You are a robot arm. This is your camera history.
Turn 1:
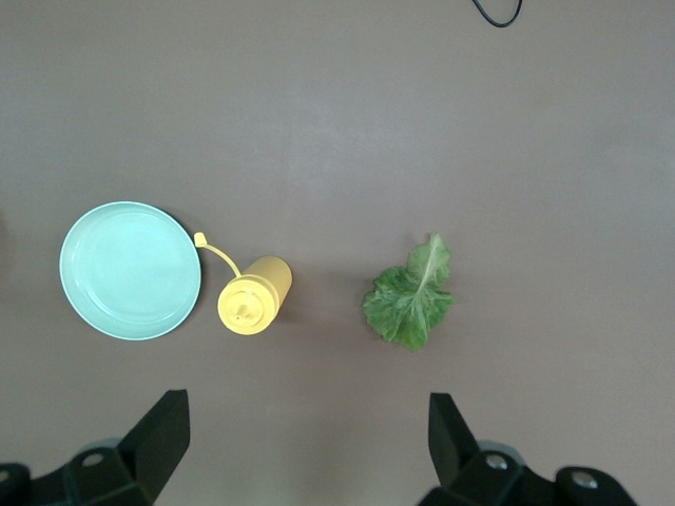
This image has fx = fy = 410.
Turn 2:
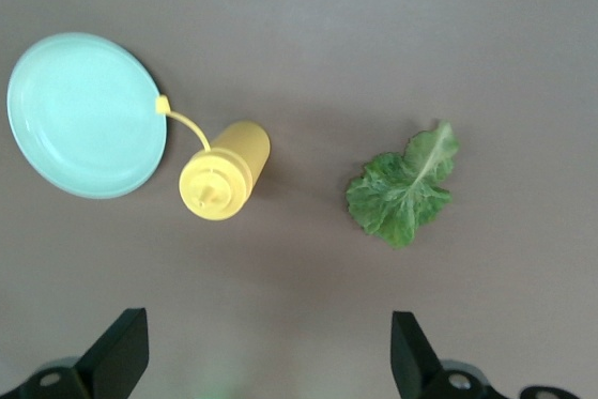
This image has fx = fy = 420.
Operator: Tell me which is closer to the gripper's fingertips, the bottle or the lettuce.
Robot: The bottle
